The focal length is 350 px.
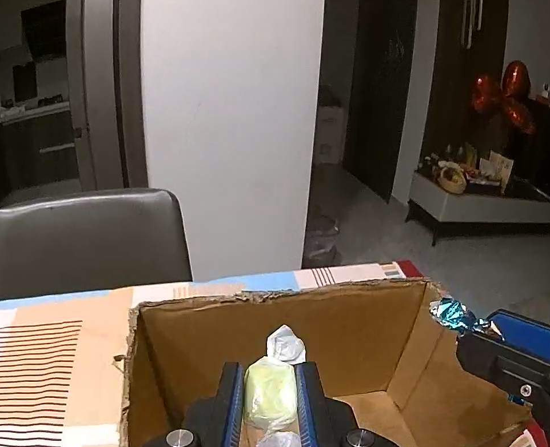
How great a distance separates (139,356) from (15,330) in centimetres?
32.6

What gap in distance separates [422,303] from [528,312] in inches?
74.65

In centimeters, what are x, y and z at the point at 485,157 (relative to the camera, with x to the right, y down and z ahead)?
(154.5, -55.1, 225.5)

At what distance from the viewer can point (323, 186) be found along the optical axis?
2.955 meters

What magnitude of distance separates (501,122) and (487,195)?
0.623 meters

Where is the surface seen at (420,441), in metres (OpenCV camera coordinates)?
(0.137, 0.194, 0.257)

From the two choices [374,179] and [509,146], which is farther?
[374,179]

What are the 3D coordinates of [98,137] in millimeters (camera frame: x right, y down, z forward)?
(-673, -358, 1219)

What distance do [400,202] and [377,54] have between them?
1308mm

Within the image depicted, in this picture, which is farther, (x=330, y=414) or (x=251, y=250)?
(x=251, y=250)

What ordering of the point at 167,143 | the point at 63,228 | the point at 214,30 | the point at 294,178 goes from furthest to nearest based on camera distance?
the point at 294,178 > the point at 167,143 > the point at 214,30 > the point at 63,228

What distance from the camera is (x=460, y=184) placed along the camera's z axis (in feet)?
6.278

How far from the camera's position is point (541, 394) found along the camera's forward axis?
8.4 cm

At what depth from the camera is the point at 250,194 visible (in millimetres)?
1303

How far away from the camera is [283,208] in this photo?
4.464 feet

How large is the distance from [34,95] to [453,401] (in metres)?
3.841

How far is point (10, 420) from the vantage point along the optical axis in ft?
0.817

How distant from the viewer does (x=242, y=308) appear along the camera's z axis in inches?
9.23

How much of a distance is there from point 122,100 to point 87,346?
0.905 m

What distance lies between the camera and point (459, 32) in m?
1.854

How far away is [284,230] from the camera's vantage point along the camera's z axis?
141.1 centimetres

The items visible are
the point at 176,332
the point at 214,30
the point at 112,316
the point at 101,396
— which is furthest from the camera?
the point at 214,30

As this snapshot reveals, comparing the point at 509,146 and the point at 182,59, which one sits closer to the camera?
the point at 182,59
